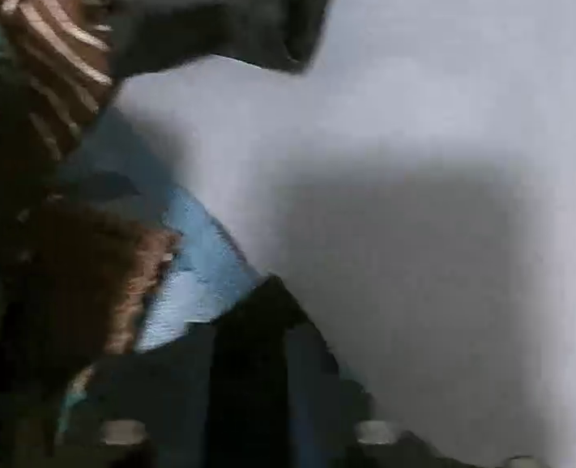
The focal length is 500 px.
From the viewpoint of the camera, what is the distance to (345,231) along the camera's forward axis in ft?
0.61

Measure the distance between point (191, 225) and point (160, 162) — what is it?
0.107 feet

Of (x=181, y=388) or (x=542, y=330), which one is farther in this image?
(x=542, y=330)

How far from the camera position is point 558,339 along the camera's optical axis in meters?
0.16

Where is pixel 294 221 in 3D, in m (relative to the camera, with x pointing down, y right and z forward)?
(-0.005, 0.002, 0.191)

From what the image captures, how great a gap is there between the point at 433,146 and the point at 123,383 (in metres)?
0.15

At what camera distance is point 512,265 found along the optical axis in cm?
17.2

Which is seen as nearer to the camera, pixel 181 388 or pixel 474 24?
pixel 181 388

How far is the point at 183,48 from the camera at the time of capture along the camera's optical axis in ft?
0.69

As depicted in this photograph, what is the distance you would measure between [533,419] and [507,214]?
7.6cm

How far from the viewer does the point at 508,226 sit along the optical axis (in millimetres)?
176

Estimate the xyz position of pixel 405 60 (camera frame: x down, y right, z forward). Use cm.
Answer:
(-7.3, 5.2, 20.2)

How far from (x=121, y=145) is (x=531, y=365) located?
182 millimetres

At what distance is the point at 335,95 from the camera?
0.671 feet

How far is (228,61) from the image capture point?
0.22 meters

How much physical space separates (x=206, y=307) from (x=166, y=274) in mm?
19

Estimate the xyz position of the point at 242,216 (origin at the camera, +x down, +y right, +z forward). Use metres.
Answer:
(-0.007, -0.018, 0.195)

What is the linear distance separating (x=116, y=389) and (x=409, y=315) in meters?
0.12

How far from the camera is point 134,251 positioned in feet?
0.58

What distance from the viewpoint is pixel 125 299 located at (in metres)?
0.17

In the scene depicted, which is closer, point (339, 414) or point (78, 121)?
point (339, 414)
